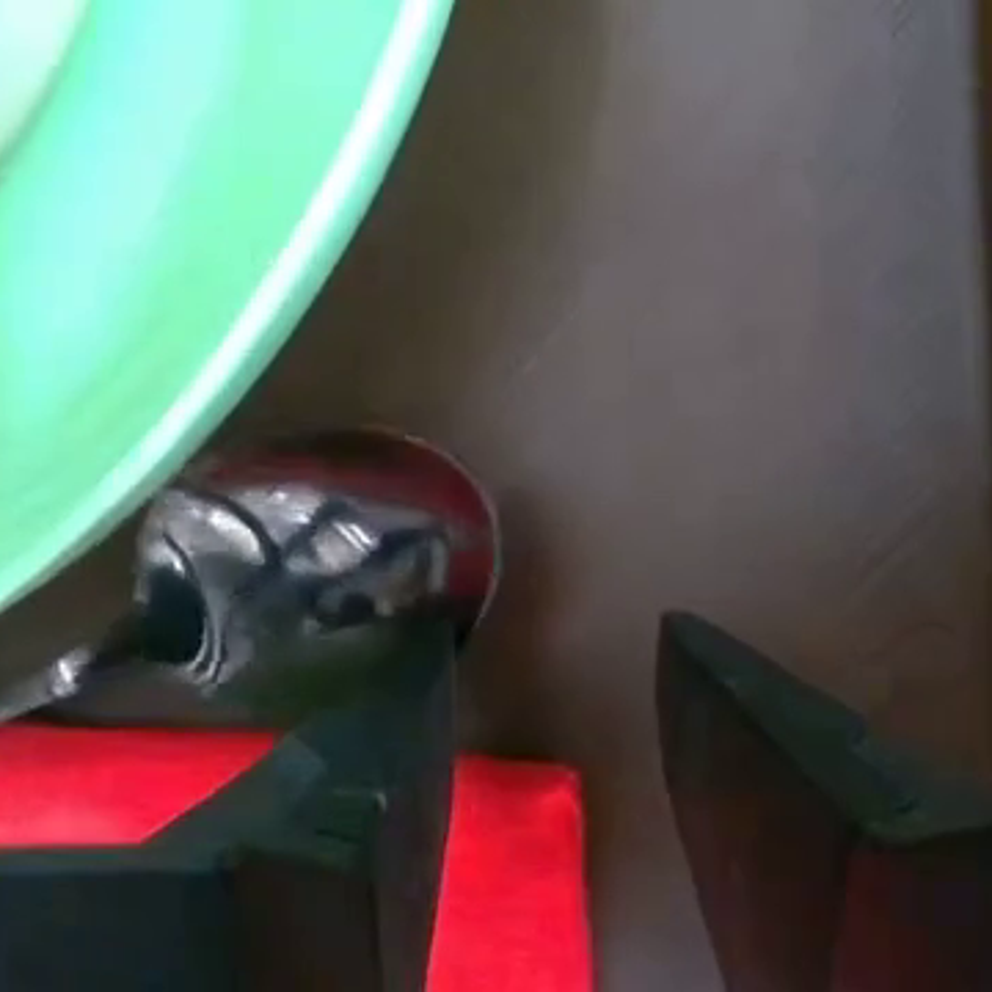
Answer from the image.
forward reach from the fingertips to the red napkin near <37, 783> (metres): 0.020
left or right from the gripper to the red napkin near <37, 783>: left
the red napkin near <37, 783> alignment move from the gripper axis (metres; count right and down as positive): [-0.078, 0.036]
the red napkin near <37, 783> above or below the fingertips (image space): below
